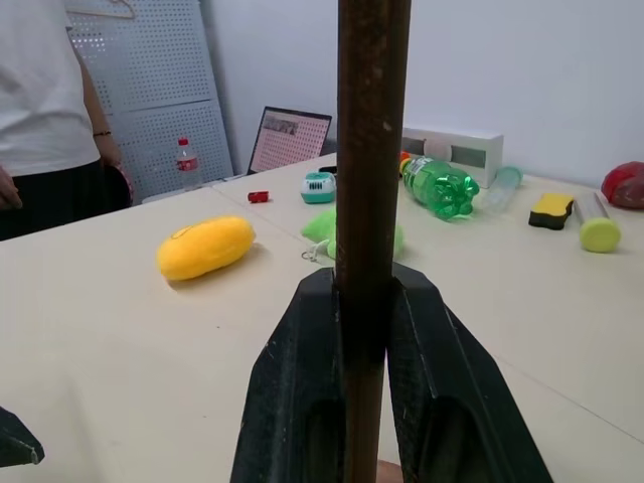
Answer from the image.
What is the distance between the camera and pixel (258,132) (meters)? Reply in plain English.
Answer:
Its depth is about 1.337 metres.
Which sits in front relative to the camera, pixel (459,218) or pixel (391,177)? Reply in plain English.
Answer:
Pixel (391,177) is closest.
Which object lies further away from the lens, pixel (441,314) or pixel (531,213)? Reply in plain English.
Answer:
Pixel (531,213), by depth.
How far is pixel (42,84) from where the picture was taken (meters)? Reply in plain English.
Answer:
Maybe 0.949 metres.
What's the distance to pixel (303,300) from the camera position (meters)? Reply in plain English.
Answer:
About 0.077 metres.
